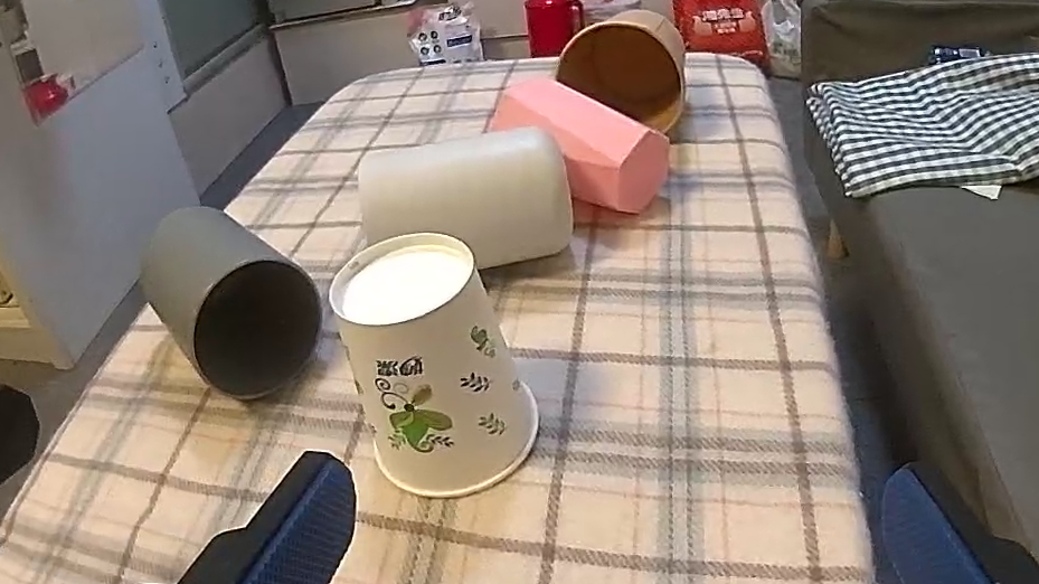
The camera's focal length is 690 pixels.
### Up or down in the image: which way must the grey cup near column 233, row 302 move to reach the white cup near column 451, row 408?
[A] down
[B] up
A

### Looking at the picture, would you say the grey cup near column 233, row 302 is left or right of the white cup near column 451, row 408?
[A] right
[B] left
B

